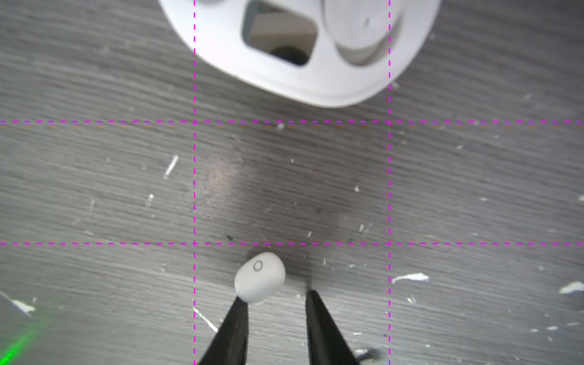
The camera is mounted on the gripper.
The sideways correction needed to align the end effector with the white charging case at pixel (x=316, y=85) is 0.010m to the right.
